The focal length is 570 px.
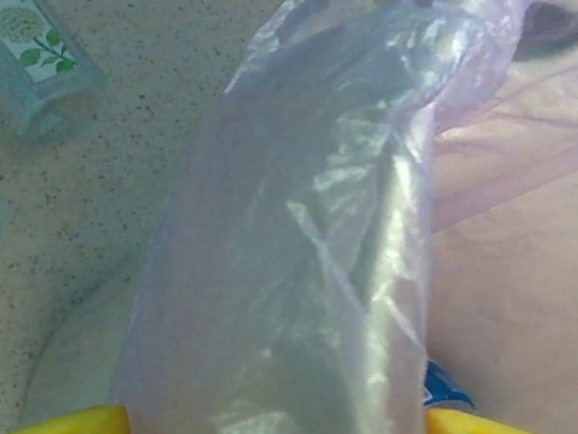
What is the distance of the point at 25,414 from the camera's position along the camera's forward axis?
0.969ft

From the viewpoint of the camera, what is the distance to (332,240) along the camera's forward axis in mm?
67

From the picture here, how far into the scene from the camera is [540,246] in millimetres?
264

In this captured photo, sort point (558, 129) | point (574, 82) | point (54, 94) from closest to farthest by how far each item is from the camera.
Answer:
point (574, 82) < point (558, 129) < point (54, 94)

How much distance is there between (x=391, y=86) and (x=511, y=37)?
0.073ft

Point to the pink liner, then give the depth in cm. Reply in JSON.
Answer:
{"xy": [294, 246], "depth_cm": 6.8}

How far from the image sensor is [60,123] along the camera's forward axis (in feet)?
1.116

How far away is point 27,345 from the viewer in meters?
0.306

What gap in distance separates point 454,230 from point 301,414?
237 mm

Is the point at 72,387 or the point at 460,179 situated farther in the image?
the point at 72,387

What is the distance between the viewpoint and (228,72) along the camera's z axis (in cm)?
43.2

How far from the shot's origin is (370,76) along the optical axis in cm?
7.1

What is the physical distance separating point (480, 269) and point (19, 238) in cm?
25.4

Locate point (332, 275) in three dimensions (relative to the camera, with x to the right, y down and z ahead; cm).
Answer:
(0.5, 0.7, 6.6)

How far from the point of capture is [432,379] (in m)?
0.308

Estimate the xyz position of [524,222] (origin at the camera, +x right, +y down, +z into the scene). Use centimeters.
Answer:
(10.6, 0.3, 26.1)

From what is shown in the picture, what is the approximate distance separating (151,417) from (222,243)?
0.028m

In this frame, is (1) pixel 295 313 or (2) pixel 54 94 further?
(2) pixel 54 94
